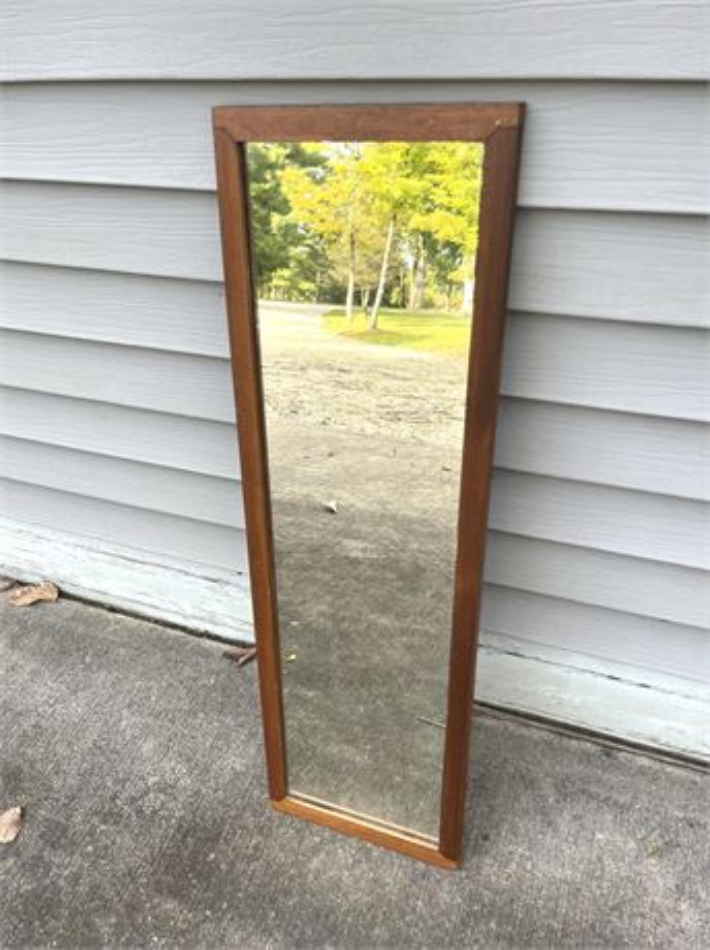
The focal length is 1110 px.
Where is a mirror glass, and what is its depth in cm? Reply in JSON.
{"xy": [366, 453], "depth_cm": 156.6}
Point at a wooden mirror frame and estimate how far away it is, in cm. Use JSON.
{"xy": [473, 445], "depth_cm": 145.2}
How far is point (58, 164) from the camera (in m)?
1.81
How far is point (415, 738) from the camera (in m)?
1.75
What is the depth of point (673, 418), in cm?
162.4
